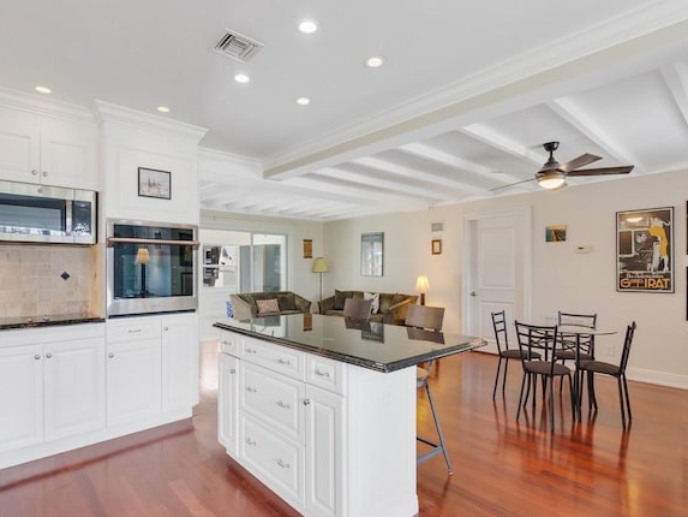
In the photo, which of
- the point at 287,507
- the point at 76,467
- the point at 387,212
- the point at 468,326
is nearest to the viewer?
the point at 287,507

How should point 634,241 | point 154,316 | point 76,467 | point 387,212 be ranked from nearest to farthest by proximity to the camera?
point 76,467 → point 154,316 → point 634,241 → point 387,212

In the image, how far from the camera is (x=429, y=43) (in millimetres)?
2251

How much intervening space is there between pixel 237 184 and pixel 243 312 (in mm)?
3381

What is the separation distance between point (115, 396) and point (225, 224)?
5331 millimetres

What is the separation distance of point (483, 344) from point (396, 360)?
793 millimetres

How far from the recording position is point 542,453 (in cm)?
296

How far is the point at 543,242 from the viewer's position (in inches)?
227

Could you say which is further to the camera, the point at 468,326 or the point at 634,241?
the point at 468,326

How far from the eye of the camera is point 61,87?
273cm

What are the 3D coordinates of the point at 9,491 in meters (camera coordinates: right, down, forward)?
(-2.05, 1.42, 2.40)

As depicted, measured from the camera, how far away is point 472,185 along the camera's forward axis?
18.6 feet

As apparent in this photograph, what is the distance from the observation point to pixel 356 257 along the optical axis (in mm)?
8857

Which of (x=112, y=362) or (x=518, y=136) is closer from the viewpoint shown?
(x=112, y=362)

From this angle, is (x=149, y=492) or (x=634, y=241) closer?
(x=149, y=492)

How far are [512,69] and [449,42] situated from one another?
1.54 feet

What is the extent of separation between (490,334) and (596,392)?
6.91 feet

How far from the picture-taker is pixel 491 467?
108 inches

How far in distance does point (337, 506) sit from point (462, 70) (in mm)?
2554

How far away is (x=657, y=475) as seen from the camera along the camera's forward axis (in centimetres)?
268

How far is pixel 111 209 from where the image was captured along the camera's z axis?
3.14 metres

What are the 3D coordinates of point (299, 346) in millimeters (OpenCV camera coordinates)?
(-234, 462, 2095)

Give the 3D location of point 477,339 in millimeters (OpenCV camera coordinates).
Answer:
(789, 482, 2413)
